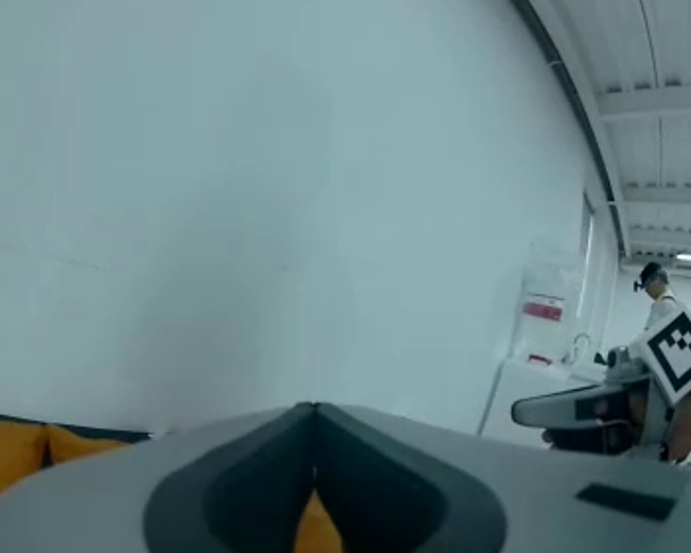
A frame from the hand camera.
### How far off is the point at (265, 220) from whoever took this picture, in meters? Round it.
0.55 m.

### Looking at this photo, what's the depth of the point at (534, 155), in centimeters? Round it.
I'd say 128 cm.

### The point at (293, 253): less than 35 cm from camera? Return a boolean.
false

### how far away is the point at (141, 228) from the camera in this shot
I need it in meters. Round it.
Depth: 0.42 m.

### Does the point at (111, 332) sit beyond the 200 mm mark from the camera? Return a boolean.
true

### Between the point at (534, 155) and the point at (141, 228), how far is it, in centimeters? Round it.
It comes to 160 cm.

